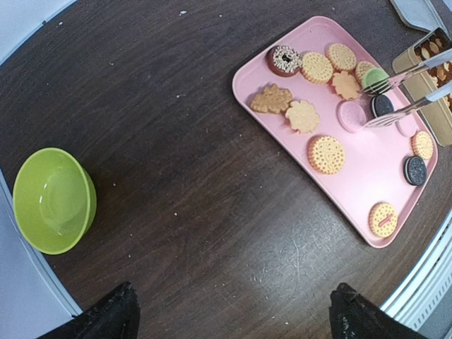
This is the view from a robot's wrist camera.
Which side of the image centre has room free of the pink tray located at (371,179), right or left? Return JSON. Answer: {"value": "left"}
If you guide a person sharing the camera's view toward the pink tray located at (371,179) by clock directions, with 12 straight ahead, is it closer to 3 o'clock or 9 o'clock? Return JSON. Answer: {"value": "3 o'clock"}
